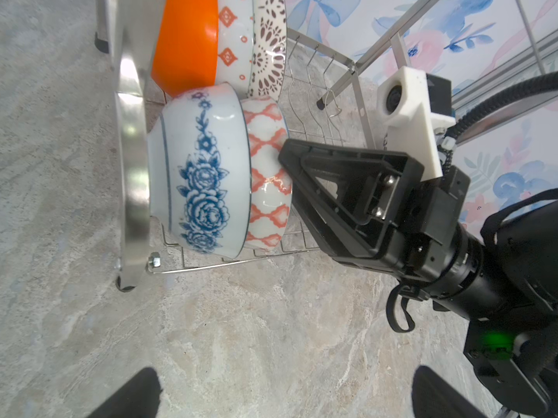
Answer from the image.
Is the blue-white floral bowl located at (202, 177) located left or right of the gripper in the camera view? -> left
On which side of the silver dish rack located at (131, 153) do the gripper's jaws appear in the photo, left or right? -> right
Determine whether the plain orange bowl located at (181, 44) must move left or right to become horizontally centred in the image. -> right
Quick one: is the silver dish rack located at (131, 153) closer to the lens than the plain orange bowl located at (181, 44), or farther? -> closer
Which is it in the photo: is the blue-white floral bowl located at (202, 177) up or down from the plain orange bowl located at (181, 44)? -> down
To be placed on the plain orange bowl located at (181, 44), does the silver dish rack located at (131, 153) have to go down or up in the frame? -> up
